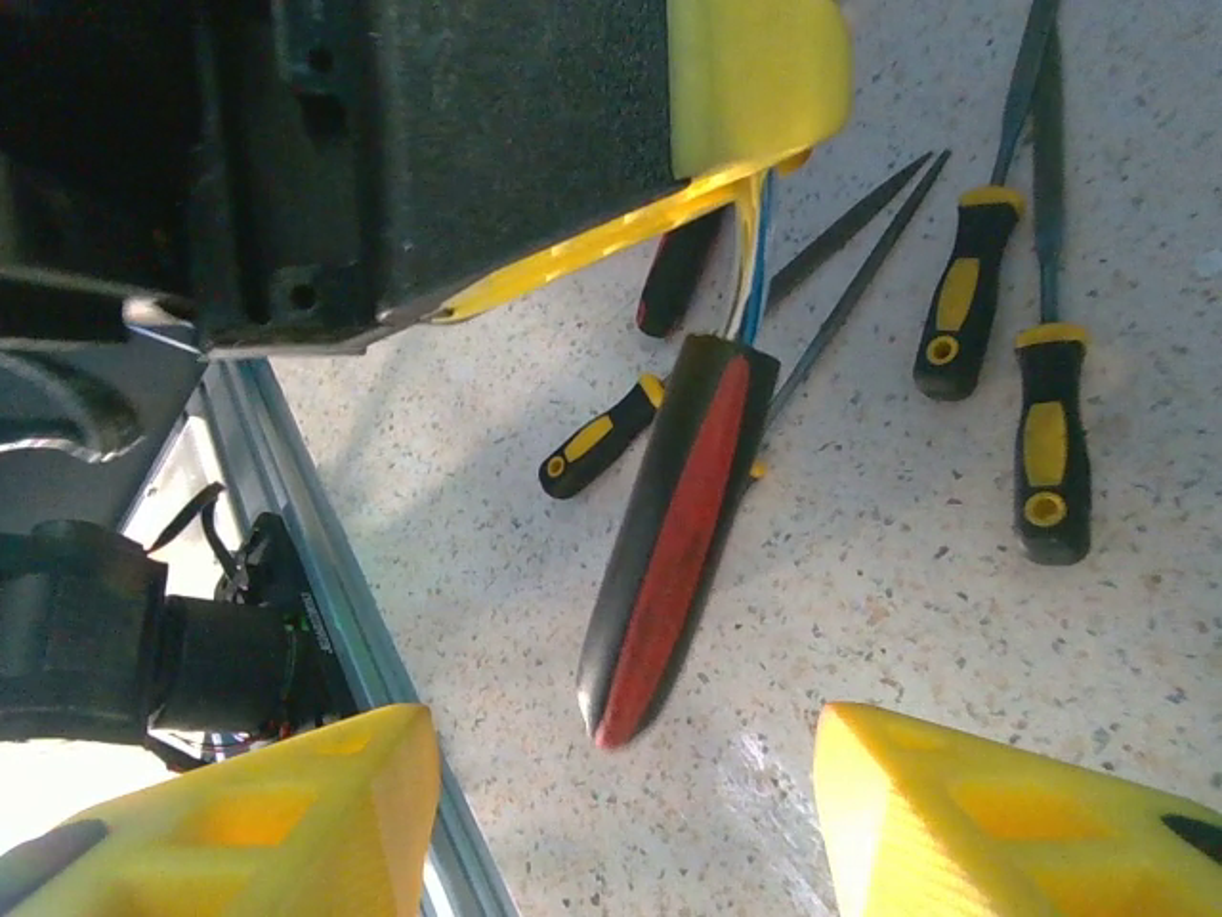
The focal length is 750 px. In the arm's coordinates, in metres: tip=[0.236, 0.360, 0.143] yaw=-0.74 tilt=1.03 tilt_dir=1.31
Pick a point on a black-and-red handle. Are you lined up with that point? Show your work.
Black-and-red handle: at (680, 533)
Going straight down, the gripper lands at: (942, 763)
Error right in the picture ≈ 0.003 m
Error up in the picture ≈ 0.029 m
Picture right, in the arm's axes = (cos(yaw), sin(yaw)) = (cos(-0.74), sin(-0.74)) = (0.738, -0.674)
Picture up, in the arm's axes = (-sin(yaw), cos(yaw)) = (0.674, 0.738)
Move = error right · picture right + error up · picture up = 0.003 · (0.738, -0.674) + 0.029 · (0.674, 0.738) = (0.022, 0.019) m
Goal = tip + move = (0.236, 0.360) + (0.022, 0.019) = (0.258, 0.379) m
Distance to move = √(0.022² + 0.019²) = 0.029 m
Lined up (within 0.02 m)? 0.029 ≥ 0.02, so no
